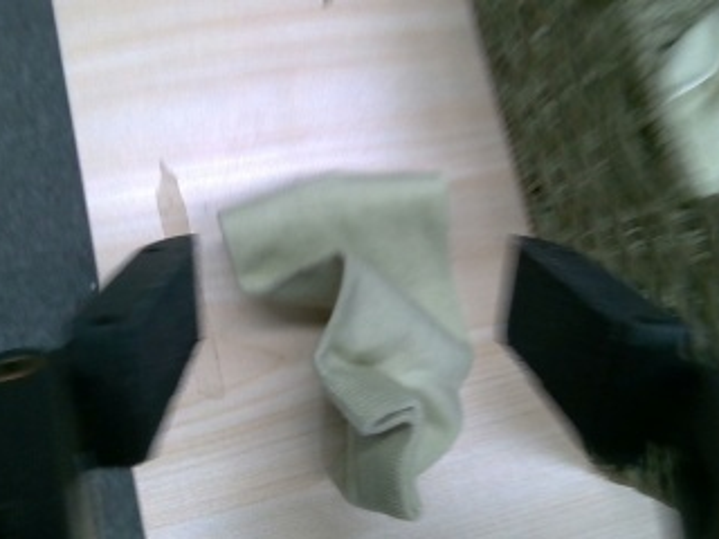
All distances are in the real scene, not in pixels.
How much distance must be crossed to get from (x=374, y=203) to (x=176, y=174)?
0.077 metres

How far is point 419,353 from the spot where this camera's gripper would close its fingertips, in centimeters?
6.1

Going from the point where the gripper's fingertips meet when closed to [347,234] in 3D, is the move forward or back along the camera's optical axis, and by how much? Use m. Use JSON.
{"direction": "forward", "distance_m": 0.057}

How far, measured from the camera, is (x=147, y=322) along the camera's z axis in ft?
0.234

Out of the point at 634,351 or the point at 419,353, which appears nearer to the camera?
the point at 634,351

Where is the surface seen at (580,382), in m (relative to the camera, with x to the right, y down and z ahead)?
(0.036, 0.018, 0.082)

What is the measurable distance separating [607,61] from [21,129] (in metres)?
0.901

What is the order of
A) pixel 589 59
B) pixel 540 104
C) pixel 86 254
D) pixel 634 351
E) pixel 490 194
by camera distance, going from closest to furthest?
pixel 634 351
pixel 589 59
pixel 540 104
pixel 490 194
pixel 86 254

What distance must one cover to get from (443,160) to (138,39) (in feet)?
0.431

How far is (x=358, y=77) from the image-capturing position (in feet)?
0.655

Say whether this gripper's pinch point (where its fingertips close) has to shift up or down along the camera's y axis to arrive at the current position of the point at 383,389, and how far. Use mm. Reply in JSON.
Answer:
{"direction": "down", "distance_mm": 34}

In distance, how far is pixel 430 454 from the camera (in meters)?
0.171

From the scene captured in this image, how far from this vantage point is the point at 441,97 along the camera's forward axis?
205 mm

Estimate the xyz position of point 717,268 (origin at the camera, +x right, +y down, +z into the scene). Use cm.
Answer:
(9.0, 0.0, 12.9)

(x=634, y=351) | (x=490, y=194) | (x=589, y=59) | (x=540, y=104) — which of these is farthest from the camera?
(x=490, y=194)

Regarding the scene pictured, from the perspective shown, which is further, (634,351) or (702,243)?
(702,243)

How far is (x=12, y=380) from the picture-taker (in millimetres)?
63

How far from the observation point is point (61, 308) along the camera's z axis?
0.736 m

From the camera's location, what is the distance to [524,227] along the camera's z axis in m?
0.203

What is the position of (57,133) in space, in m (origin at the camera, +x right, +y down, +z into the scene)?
(-0.505, -0.227, 0.774)

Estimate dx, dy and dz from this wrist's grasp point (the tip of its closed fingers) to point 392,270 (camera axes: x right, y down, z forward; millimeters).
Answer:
(11, -2, 72)

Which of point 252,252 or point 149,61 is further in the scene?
point 149,61

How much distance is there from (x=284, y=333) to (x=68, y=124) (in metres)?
0.801

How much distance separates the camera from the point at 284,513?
172mm

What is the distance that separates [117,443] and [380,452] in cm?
9.1

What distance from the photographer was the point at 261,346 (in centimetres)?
17.8

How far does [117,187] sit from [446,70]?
5.53 inches
